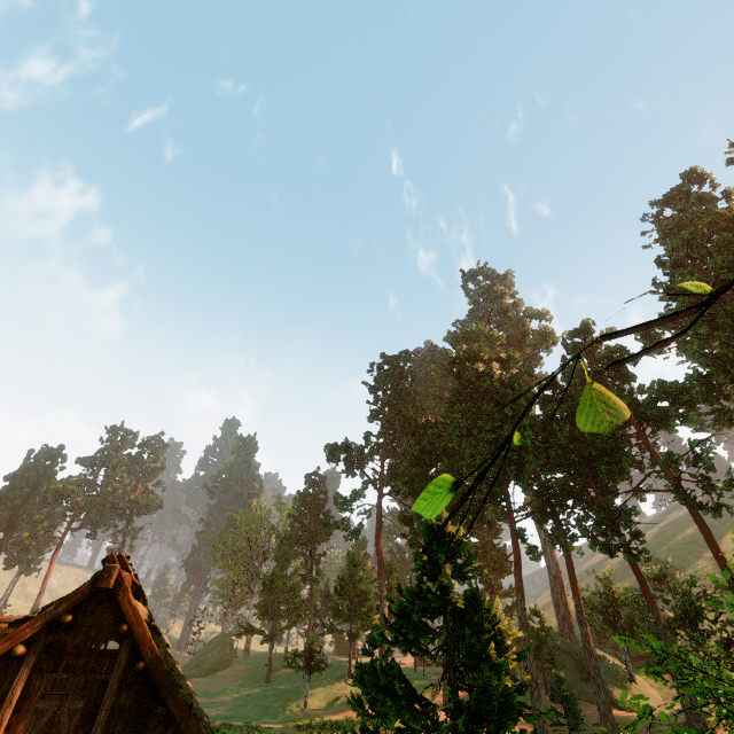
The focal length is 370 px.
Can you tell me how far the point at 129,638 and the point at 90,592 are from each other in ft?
5.53

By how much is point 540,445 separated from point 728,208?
31451mm

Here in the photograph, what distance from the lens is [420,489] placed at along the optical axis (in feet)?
119

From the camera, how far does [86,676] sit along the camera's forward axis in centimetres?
959

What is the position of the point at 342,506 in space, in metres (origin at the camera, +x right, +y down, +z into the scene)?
(-2.74, 15.48, 40.78)

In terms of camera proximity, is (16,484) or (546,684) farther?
(16,484)

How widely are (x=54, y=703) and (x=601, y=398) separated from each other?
14.2 m

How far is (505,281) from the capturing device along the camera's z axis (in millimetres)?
69375

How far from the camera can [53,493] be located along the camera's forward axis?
61188 millimetres

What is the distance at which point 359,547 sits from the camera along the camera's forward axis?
6244 cm

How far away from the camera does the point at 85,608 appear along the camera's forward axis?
10.3 m

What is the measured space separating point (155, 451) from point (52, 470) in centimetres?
1652

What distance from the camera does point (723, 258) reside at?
30.8 metres

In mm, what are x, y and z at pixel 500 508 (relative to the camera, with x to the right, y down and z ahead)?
(12185, 12917, 33469)

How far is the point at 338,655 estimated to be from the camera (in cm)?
5928

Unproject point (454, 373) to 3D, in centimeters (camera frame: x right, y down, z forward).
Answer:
(858, 62, 3588)

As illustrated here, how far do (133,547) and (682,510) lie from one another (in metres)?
109

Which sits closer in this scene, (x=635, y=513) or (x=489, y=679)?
(x=489, y=679)

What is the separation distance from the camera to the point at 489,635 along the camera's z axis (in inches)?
369

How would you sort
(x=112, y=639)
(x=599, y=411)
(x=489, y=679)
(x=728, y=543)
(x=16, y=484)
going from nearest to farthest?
(x=599, y=411)
(x=489, y=679)
(x=112, y=639)
(x=728, y=543)
(x=16, y=484)

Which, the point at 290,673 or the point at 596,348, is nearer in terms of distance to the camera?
the point at 596,348

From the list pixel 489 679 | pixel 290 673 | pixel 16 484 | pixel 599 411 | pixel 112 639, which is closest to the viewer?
pixel 599 411

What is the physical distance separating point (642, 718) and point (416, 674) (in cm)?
4142
